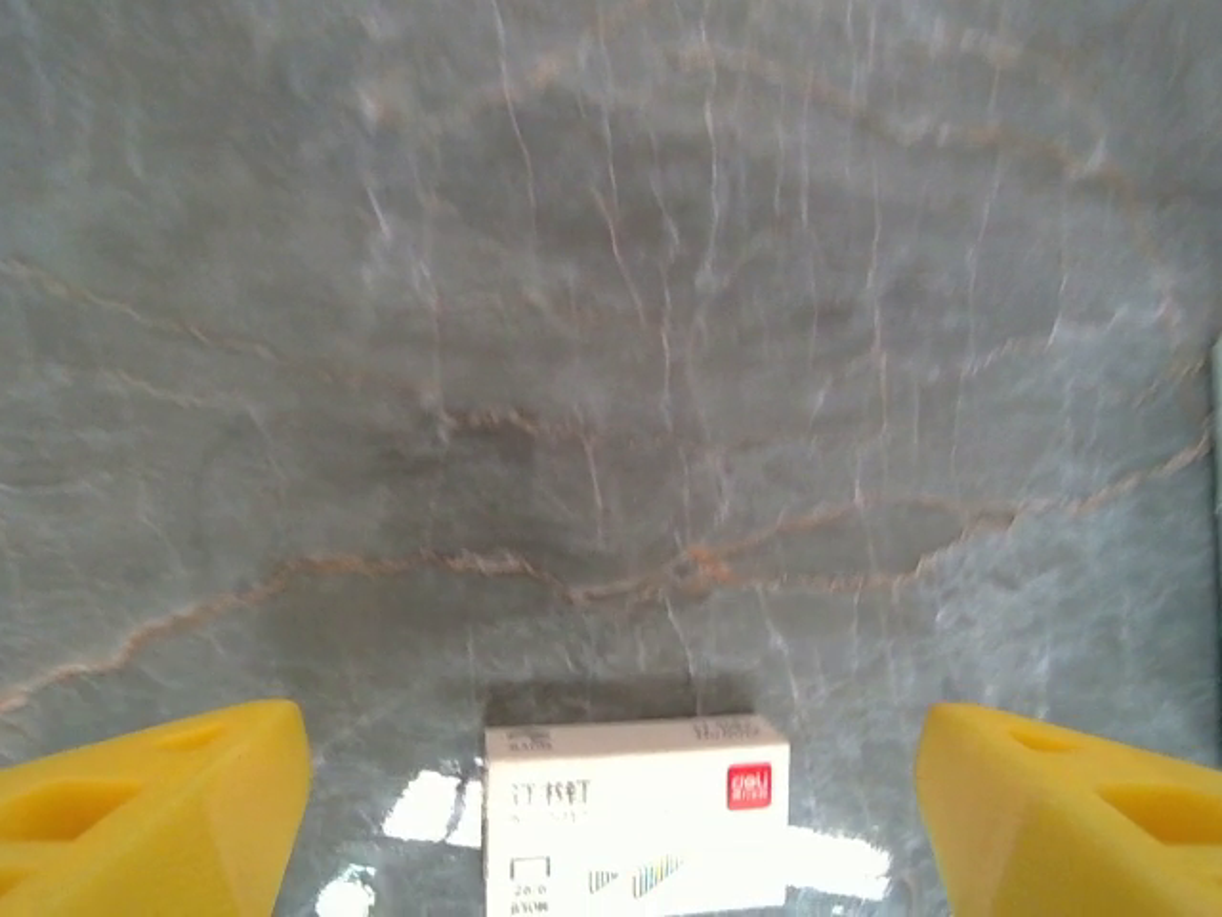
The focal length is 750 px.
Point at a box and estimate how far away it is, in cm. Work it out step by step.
Position in the image: (655, 816)
Edge pixels: (485, 816), (787, 816)
Size in the image = 787 - 485 = 302 px
True size ≈ 5.4 cm
Distance from the camera = focal length · true size / size in the image = 750 · 5.4 / 302 = 13.4 cm
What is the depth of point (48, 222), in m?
0.126
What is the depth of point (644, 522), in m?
0.146
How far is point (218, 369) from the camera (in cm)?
13.2
